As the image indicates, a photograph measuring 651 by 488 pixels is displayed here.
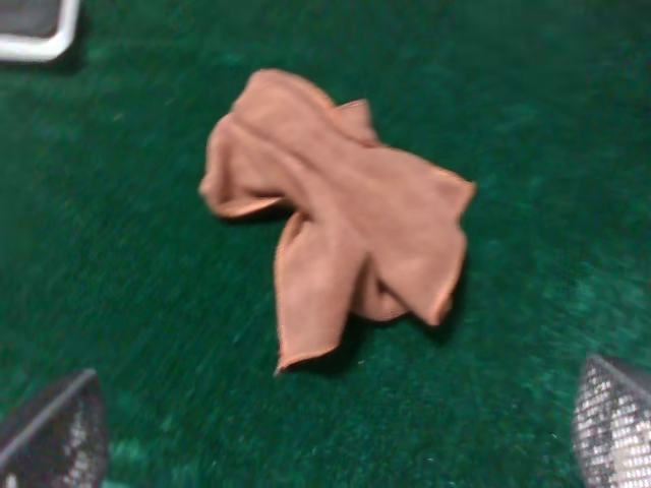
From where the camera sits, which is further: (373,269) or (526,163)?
(526,163)

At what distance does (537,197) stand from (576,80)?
0.338 feet

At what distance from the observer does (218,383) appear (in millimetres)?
382

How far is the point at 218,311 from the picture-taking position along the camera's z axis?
1.290 ft

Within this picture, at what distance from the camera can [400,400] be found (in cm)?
39.2

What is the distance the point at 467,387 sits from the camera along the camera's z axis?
0.399 metres

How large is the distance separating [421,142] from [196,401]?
0.232m

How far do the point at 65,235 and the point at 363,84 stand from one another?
227 millimetres

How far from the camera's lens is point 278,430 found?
37.9cm

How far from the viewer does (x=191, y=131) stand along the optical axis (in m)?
0.423

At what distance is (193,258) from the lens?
1.313 feet

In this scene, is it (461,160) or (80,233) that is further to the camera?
(461,160)

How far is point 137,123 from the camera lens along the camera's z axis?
0.420m

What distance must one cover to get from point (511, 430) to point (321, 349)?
13.4 centimetres

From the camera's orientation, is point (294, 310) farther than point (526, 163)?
No

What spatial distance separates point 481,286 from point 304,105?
0.169 m

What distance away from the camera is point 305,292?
379mm

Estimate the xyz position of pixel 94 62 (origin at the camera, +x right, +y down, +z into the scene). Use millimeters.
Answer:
(-160, -125, 429)

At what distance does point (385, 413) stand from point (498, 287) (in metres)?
0.115

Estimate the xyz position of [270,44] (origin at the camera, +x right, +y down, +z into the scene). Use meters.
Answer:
(-0.042, -0.145, 0.449)

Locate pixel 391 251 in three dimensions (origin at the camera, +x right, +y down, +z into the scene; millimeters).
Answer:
(39, 4, 383)
